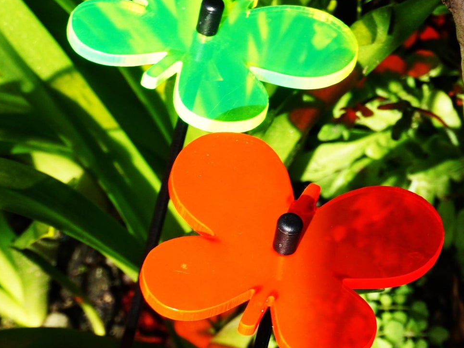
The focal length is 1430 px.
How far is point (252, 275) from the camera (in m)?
0.443
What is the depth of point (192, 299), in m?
0.435
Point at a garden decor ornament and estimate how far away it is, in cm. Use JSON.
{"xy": [203, 72], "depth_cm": 45.6}
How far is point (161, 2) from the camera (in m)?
0.471
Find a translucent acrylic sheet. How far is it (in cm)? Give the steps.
Location: (297, 280)
Edge pixels: (156, 246), (424, 274)
Size in the image = √((424 − 156)² + (274 − 246)²) = 269 px
Real size ≈ 8.3 cm
Depth = focal length × real size / size in the image = 1430 × 8.3 / 269 = 44.1 cm
